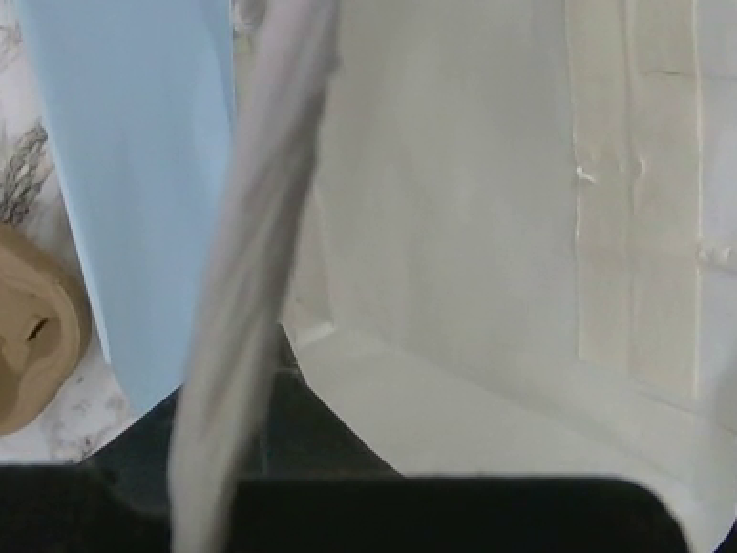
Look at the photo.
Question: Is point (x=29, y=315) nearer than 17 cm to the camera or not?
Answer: no

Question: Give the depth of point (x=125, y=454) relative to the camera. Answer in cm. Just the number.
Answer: 8.1

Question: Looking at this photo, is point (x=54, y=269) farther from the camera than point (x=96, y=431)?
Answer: no

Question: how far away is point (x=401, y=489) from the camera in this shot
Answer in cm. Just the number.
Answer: 3.5

